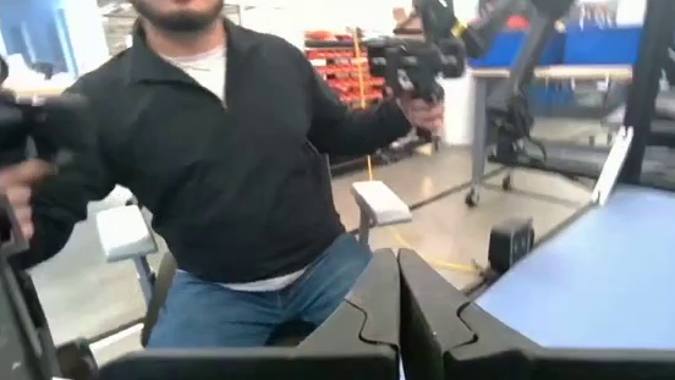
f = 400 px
**Question:** distance from camera to point x=296, y=93? Answer in millimeters. No need to be exact.
**Answer:** about 732 millimetres

**Question:** When you look at this photo, can you tell me which of the two, point x=481, y=220 or point x=340, y=3, is positioned farther away from the camera that took it?
**Answer:** point x=340, y=3

**Question:** Order point x=191, y=276 and point x=146, y=186 by distance to the camera: which is closest?
**Answer:** point x=146, y=186

